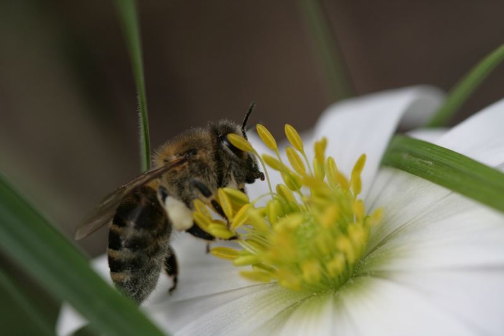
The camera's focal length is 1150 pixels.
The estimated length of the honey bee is 14 mm.
